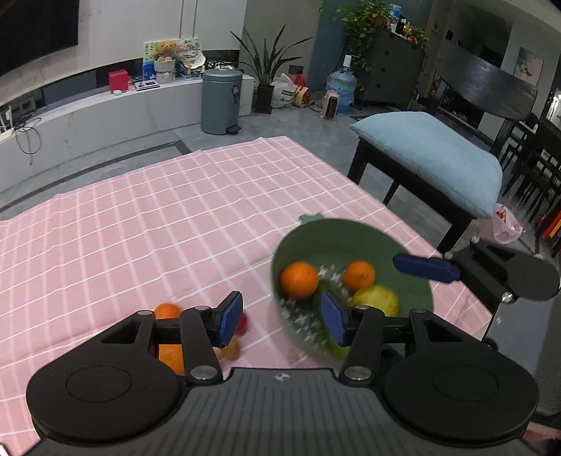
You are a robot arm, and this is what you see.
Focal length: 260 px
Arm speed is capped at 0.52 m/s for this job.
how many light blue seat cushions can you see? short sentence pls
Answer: There is one light blue seat cushion.
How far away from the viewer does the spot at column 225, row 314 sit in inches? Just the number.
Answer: 4.1
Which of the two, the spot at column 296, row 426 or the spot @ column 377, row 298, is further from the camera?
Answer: spot @ column 377, row 298
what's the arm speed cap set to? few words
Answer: 0.52 m/s
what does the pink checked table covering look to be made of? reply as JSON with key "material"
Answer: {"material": "fabric"}
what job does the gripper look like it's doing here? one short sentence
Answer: It seems to be moving fruit or veg between the table and a green bowl.
